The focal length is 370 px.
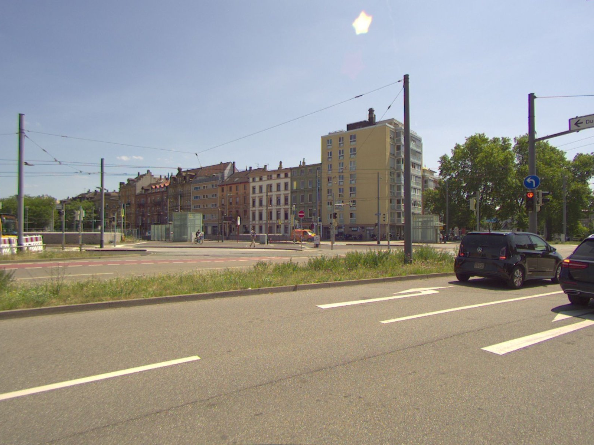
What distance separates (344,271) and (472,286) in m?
3.43

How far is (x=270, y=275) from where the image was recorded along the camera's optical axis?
33.1 feet

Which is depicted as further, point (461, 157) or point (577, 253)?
point (461, 157)

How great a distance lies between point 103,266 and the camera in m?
13.3

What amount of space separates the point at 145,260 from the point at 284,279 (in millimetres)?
8973

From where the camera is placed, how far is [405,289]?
8.90 metres

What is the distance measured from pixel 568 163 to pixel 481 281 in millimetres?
82424

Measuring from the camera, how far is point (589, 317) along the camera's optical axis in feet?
21.1

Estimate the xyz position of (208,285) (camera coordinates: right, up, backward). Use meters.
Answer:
(-2.02, -1.38, -8.17)

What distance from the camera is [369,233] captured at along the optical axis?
75.4 m

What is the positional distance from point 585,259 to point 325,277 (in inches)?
211

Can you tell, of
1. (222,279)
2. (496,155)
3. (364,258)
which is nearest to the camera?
(222,279)

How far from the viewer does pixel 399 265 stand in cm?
1234

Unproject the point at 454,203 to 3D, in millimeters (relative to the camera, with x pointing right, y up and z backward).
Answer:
(29833, 3382, -71239)

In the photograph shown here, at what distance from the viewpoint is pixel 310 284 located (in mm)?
8820

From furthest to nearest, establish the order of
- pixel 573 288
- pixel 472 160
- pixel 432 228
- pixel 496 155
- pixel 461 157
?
pixel 461 157
pixel 472 160
pixel 496 155
pixel 432 228
pixel 573 288

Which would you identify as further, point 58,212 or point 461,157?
point 461,157

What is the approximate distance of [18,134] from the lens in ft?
59.4

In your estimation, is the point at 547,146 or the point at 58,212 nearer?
the point at 58,212

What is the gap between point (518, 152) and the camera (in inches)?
2883

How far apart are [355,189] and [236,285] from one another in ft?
237

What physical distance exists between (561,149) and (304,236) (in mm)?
61724

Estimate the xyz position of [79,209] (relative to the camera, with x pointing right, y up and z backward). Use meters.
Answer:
(-18.78, 1.08, -30.55)
